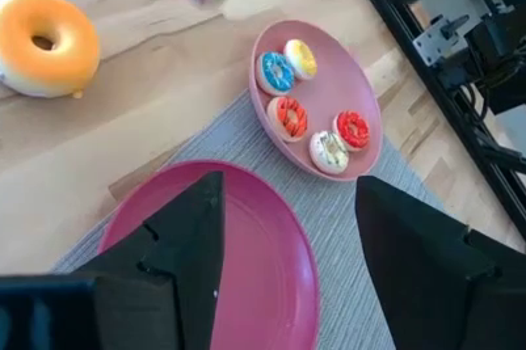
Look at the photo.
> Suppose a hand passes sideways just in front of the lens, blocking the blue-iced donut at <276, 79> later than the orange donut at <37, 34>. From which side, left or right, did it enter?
left
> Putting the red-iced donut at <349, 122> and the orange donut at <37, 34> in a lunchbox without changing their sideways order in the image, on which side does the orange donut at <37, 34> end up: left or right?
left
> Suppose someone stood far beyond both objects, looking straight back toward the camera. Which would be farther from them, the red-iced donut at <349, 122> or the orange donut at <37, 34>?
the orange donut
